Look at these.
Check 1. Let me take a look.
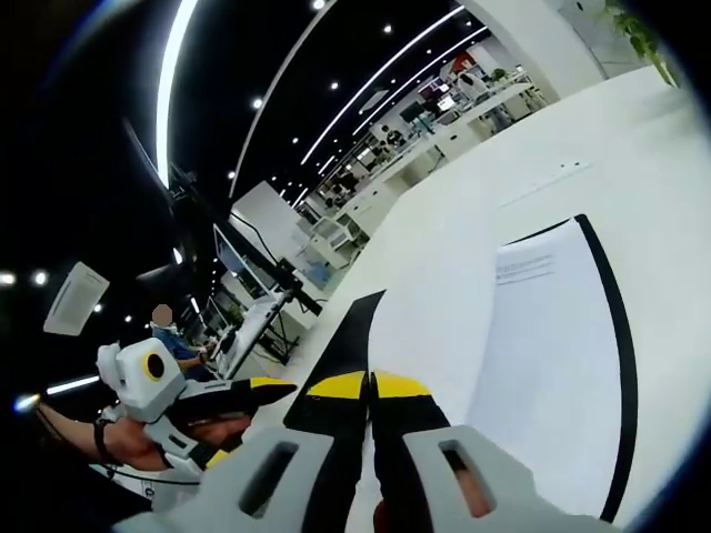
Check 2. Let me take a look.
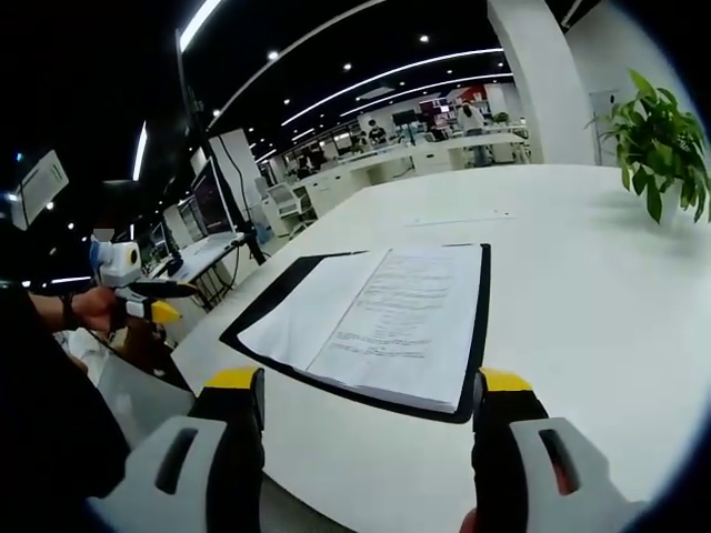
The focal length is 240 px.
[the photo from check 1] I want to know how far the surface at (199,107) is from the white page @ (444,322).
3.35 m.
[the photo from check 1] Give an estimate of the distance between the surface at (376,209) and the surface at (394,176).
0.50 m.
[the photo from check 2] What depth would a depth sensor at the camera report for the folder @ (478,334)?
0.24 m.
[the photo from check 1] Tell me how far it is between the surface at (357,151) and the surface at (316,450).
6.19 m.
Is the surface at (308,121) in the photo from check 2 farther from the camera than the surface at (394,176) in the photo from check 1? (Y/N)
Y.
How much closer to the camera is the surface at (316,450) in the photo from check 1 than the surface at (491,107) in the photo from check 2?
4.76 m.
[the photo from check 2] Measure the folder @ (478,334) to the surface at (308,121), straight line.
6.20 m.
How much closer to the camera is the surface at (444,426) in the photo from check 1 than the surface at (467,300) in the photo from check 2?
0.22 m.
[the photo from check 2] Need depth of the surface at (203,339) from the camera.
0.45 m.
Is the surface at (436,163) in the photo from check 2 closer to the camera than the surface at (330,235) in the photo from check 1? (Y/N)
Y.
